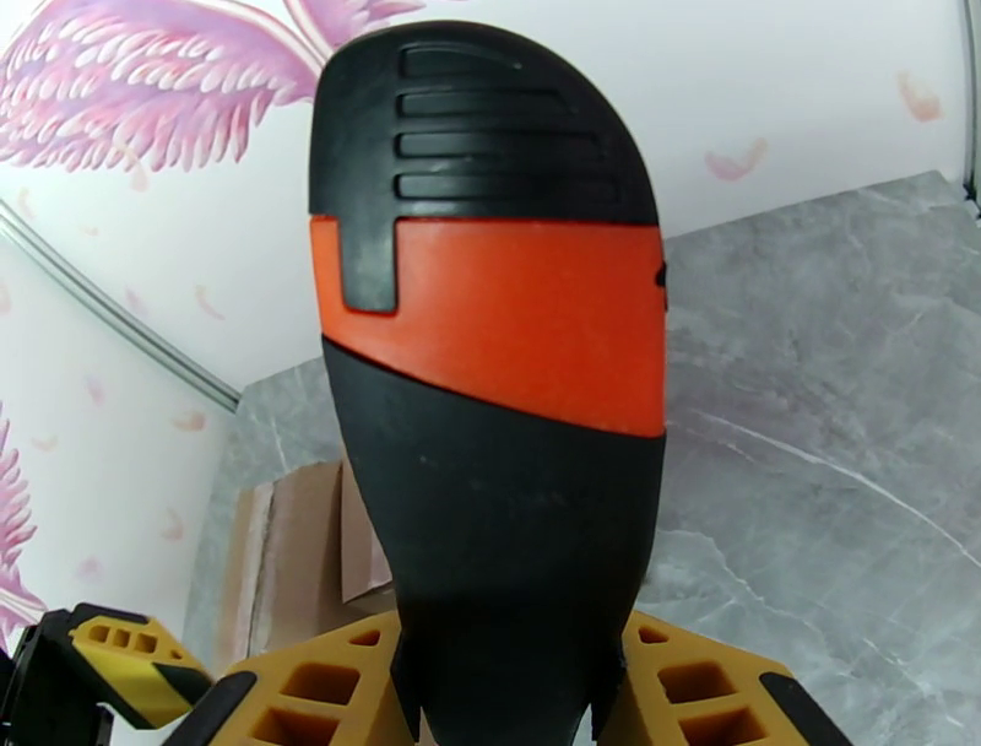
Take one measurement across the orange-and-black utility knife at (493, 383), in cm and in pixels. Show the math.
Real size ≈ 3.6 cm
Edges: (335, 400), (664, 366)
Size in the image = √((664 - 335)² + (400 - 366)²) = 331 px
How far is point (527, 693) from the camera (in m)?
0.07
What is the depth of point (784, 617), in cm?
28.2
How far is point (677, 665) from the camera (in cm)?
6.7
